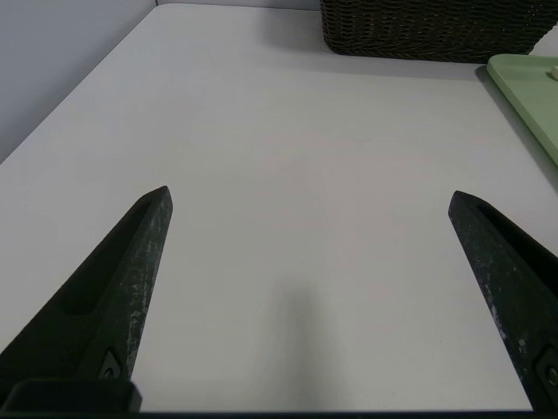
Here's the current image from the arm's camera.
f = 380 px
est. distance pixel [171, 114] to pixel [50, 312] (m): 0.29
sensor-to-pixel [499, 375] distance (m): 0.17
pixel [265, 236] depth (from camera) (m): 0.23
